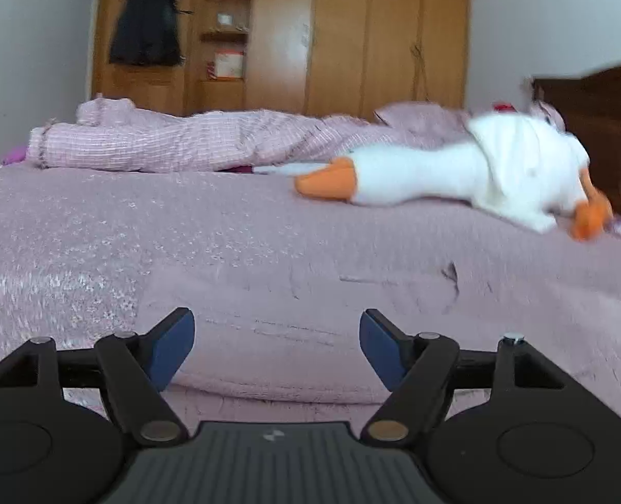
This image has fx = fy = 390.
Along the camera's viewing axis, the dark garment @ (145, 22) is 255.6 cm out.
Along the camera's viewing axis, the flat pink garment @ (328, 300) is 38.6 cm out.
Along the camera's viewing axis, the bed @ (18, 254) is 37.0 cm out.
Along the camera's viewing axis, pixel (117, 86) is 293.9 cm out.
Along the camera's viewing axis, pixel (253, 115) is 97.6 cm out.
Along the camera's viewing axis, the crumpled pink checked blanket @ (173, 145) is 85.1 cm out.
